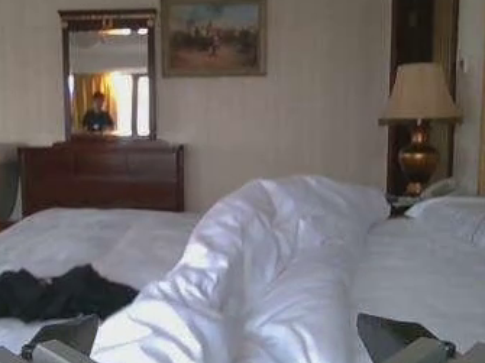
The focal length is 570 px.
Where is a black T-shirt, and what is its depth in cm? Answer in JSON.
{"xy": [97, 122], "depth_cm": 433.4}
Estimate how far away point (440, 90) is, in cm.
295.0
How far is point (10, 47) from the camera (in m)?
4.311
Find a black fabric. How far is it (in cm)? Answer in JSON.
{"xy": [81, 292], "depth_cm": 113.3}
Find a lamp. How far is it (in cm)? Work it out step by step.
Position in the image: (419, 100)
Opposite edges: (402, 168), (439, 65)
Apparent size = √((439 − 402)² + (168 − 65)²) = 109 px
Physical size ≈ 56.9 cm
Depth = focal length × physical size / apparent size = 570 × 56.9 / 109 = 297.6 cm
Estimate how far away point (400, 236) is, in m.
2.134
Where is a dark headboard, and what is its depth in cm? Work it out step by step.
Position in the image: (103, 172)
Opposite edges: (22, 177), (183, 173)
Apparent size = √((183 − 22)² + (177 − 173)²) = 161 px
Physical size ≈ 111.6 cm
Depth = focal length × physical size / apparent size = 570 × 111.6 / 161 = 395.1 cm
